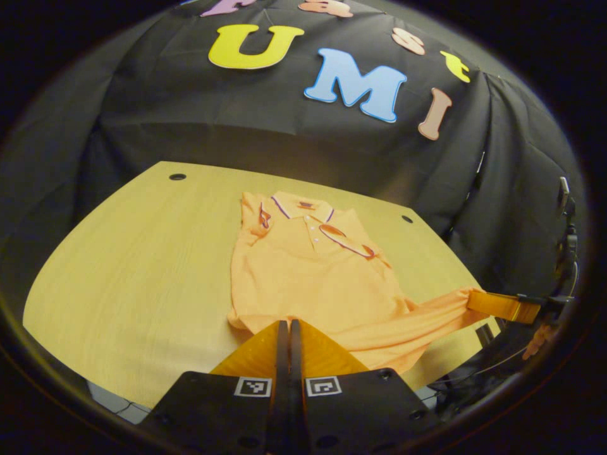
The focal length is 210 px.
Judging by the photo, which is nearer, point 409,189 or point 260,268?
point 260,268

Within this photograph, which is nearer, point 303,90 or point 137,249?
point 137,249

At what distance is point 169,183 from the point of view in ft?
1.705

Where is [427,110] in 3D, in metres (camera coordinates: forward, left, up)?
(0.605, -0.548, 0.569)

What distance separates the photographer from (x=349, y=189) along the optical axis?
0.821m

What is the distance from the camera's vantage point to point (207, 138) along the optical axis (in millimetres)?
631

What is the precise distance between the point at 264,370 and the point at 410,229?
0.744 meters

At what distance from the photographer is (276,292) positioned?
0.302m

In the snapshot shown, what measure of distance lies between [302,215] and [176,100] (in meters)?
0.699

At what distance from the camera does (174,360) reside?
15.4cm

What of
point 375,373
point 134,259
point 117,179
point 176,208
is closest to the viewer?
point 375,373

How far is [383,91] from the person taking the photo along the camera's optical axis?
1.817 ft

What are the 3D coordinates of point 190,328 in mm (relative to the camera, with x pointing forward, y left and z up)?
(203, 145, -151)

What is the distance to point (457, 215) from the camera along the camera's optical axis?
83.0cm

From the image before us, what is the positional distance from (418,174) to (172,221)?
96.1 centimetres

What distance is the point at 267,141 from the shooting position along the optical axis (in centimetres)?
67.1

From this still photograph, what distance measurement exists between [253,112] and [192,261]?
0.611 m

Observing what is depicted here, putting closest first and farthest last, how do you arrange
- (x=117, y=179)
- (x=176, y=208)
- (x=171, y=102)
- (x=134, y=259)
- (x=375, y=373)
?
(x=375, y=373)
(x=134, y=259)
(x=176, y=208)
(x=171, y=102)
(x=117, y=179)

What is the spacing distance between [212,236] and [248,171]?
0.442 metres

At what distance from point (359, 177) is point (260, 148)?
1.356 feet

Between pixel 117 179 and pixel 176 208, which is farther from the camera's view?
pixel 117 179

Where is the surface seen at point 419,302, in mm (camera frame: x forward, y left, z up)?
(358, -255, -179)

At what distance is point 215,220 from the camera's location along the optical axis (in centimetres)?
42.9
